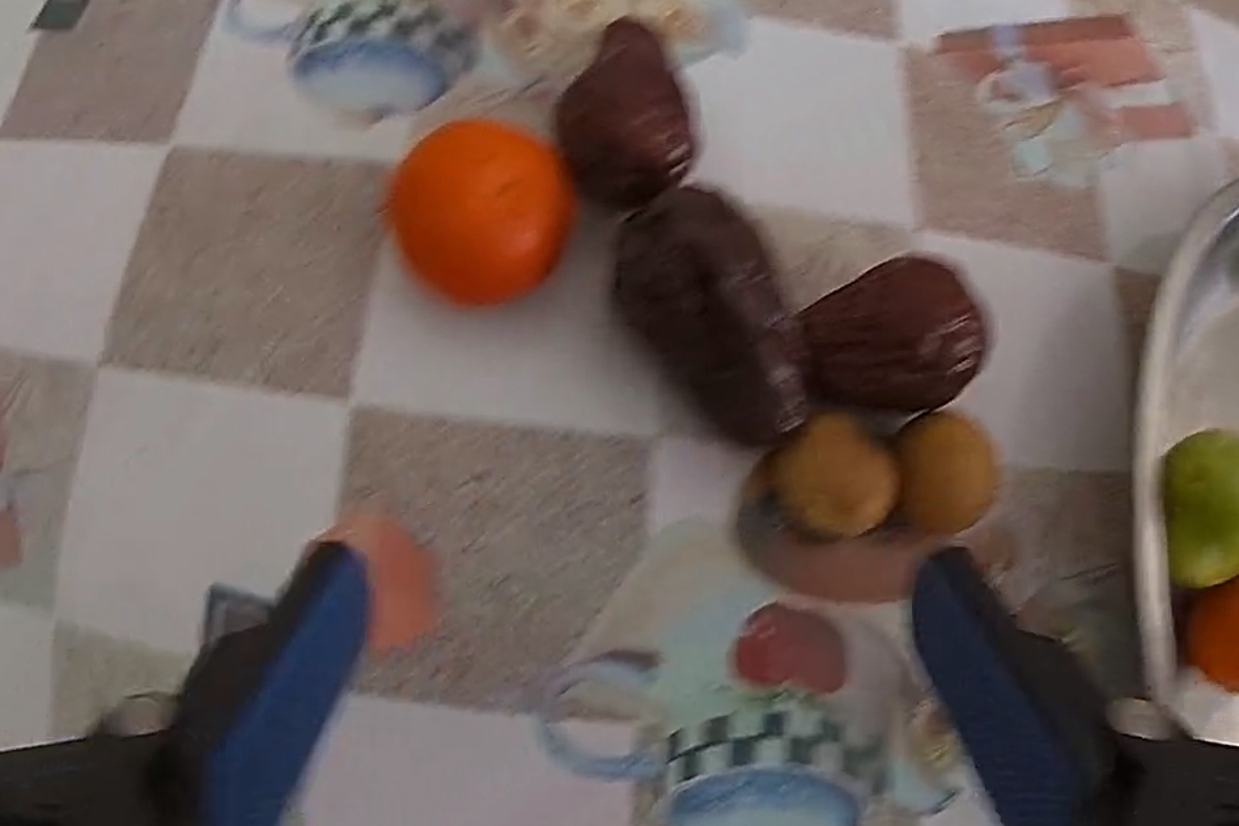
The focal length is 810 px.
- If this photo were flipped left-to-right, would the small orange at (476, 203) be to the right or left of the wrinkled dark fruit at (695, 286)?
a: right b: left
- a
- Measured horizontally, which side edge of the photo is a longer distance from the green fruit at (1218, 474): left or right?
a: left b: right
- a
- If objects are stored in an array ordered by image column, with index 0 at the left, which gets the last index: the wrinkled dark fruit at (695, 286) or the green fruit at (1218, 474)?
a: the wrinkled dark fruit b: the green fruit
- b
